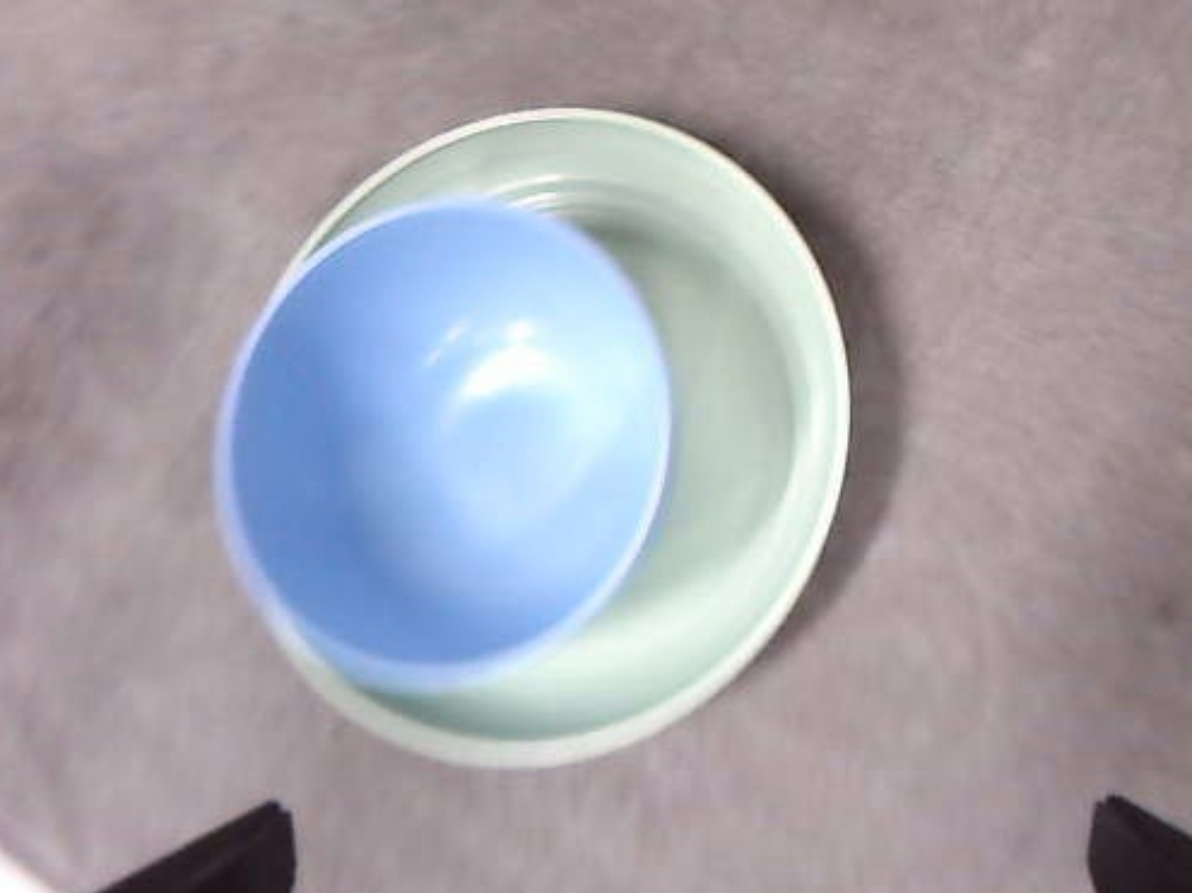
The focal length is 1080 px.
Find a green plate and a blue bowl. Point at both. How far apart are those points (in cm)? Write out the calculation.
Green plate: pixel (733, 287), depth: about 32.4 cm
Blue bowl: pixel (444, 434), depth: about 34.6 cm
Difference across the image: about 10.0 cm
Depth difference = 34.6 - 32.4 = 2.2 cm
Total distance = sqrt(difference across the image^2 + depth difference^2) = sqrt(10.0^2 + 2.2^2) = 10.2 cm
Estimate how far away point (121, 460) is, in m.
0.392
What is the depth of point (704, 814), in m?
0.320
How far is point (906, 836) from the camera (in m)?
0.303
